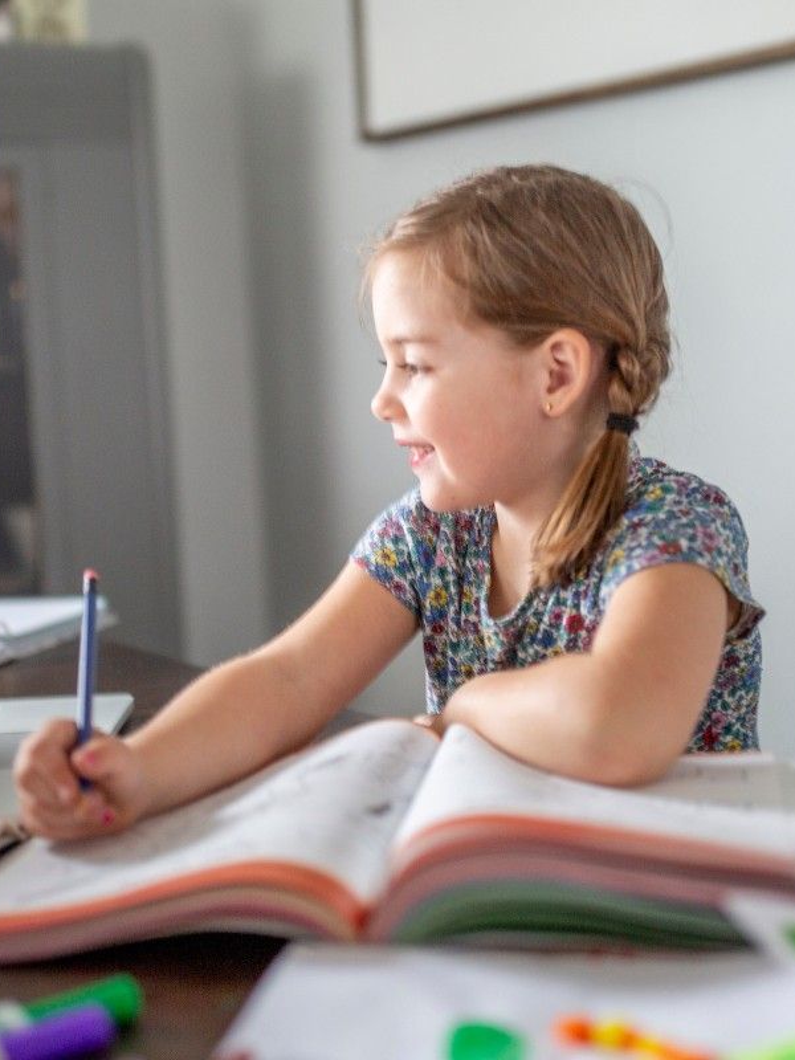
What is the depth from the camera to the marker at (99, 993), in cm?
62.4
